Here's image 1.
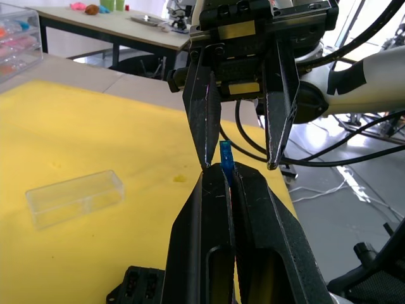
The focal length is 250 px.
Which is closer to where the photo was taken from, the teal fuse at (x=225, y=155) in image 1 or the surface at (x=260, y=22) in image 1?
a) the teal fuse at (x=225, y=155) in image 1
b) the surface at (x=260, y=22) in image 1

a) the teal fuse at (x=225, y=155) in image 1

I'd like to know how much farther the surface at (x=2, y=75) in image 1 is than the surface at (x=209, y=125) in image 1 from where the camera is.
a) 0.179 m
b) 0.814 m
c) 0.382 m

c) 0.382 m

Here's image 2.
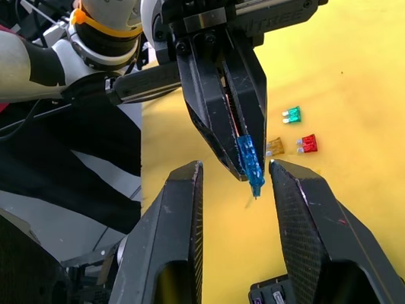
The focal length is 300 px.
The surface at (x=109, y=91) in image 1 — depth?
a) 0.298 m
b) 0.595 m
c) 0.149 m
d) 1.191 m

b) 0.595 m

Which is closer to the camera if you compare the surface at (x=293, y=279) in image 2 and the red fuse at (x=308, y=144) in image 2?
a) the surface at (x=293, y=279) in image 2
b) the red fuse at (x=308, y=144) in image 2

a) the surface at (x=293, y=279) in image 2

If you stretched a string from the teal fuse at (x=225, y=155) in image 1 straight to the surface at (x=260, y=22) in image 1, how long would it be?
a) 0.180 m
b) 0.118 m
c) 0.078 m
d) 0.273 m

c) 0.078 m

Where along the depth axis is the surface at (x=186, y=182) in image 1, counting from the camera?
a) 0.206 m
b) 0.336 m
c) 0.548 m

b) 0.336 m

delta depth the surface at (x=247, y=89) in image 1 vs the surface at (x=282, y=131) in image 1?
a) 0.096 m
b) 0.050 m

b) 0.050 m

